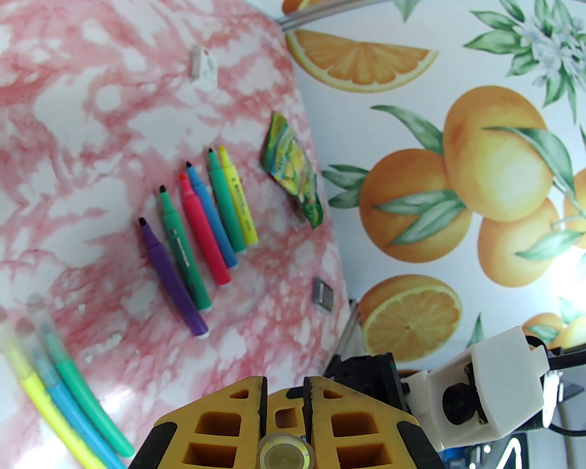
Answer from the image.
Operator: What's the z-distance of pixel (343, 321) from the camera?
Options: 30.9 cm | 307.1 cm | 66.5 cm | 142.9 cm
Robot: 66.5 cm
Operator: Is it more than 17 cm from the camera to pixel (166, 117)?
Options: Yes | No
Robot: Yes
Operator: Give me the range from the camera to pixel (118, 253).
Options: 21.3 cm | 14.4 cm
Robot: 21.3 cm
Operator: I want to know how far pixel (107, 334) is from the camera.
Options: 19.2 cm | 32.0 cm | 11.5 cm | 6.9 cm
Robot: 19.2 cm
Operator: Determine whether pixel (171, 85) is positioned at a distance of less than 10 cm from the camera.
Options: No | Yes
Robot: No
